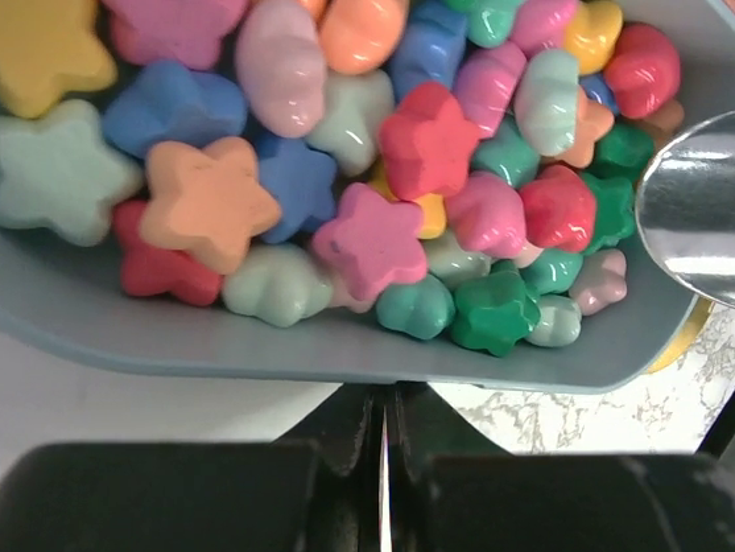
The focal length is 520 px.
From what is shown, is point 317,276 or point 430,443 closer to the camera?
point 430,443

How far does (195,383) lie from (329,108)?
2.86 inches

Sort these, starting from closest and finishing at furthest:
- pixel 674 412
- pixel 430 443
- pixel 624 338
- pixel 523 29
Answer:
1. pixel 430 443
2. pixel 523 29
3. pixel 624 338
4. pixel 674 412

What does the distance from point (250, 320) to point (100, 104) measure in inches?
1.88

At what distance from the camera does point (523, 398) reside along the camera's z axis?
0.646ft

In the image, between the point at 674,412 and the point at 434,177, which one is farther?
the point at 674,412

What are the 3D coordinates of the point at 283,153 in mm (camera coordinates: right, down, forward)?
(-16, -23, 100)

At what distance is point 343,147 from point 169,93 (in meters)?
0.03

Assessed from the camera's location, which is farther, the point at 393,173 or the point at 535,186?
the point at 535,186

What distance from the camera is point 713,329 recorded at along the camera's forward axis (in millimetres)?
266

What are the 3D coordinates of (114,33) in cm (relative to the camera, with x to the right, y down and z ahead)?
(-4.2, -4.0, 8.7)

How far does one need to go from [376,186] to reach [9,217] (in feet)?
0.22

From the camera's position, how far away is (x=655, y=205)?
0.456ft

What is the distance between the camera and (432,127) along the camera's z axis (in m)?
0.10

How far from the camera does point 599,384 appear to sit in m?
0.13

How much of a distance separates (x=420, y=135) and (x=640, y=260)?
9.2cm

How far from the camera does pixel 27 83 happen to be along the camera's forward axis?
3.20 inches

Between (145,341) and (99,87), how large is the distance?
0.04m

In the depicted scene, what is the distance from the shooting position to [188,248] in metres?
0.10

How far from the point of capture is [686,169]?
0.439 feet

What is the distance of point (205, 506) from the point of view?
32 millimetres

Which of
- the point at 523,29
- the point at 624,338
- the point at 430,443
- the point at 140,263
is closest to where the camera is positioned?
the point at 430,443

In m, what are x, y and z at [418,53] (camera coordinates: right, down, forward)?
(0.011, -0.046, 0.107)
